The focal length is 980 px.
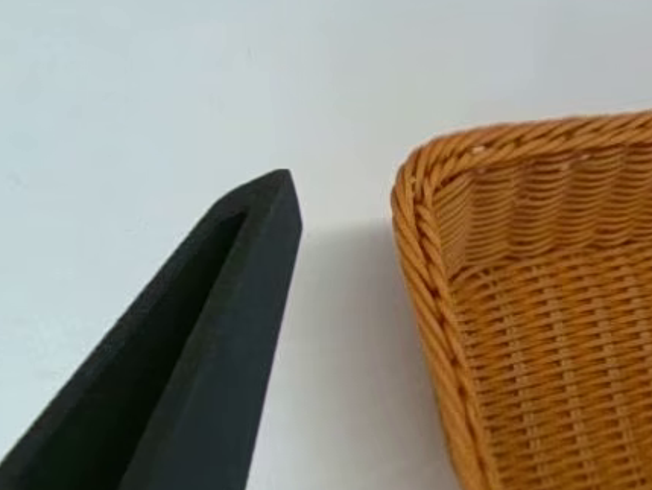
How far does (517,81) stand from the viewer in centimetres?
52.1

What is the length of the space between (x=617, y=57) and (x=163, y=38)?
247 mm

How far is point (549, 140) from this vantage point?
1.301 feet

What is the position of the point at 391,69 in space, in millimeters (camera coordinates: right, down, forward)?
(34, -89, 502)

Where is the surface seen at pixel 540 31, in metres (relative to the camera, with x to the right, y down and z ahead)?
(0.118, -0.120, 0.536)

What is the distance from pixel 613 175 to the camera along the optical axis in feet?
1.400

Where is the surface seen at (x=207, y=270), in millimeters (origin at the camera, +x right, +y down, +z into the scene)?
(-12, 3, 110)

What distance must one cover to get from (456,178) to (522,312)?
9.9cm

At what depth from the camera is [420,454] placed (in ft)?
1.438

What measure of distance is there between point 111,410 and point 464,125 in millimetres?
426

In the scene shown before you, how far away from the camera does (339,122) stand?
485mm

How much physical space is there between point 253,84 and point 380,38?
7.2 centimetres

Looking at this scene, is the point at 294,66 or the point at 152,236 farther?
the point at 294,66

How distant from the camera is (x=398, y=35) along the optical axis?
20.10 inches

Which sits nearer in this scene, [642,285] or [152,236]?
[152,236]

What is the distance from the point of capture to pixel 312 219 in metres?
0.465

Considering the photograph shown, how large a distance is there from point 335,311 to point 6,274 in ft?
0.426

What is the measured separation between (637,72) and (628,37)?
0.023m

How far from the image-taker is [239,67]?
18.97 inches

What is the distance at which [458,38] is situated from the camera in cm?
52.0
